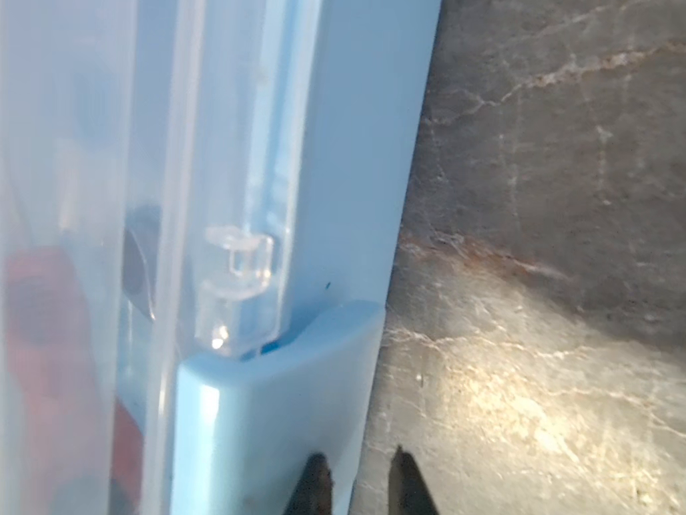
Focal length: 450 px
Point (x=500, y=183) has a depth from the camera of 126 millimetres.
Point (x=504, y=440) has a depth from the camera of 141 millimetres.
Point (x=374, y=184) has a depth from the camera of 121 millimetres.
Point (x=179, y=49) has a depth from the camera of 73 millimetres.
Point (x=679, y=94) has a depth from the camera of 102 millimetres.
